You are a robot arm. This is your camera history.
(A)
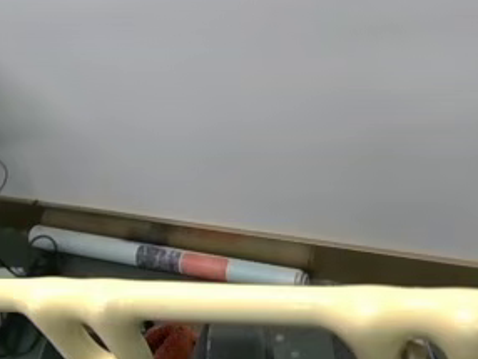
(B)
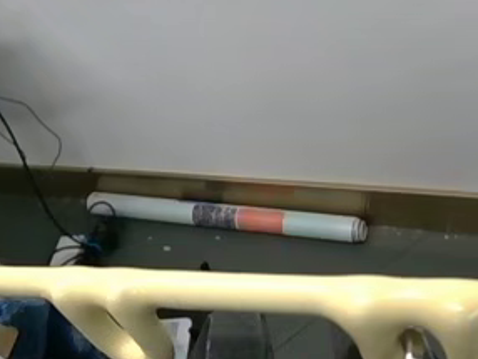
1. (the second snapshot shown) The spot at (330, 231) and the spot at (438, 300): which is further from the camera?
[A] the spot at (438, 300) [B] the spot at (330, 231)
[B] the spot at (330, 231)
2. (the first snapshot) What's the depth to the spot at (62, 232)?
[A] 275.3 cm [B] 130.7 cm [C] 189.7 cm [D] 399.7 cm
[B] 130.7 cm
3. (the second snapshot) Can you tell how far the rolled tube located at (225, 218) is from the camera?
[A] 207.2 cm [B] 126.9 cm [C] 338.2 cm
[B] 126.9 cm
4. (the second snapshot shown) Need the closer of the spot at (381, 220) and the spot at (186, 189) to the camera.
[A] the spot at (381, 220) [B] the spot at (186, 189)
[A] the spot at (381, 220)
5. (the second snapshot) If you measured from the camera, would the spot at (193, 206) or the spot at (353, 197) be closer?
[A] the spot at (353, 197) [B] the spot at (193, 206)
[A] the spot at (353, 197)
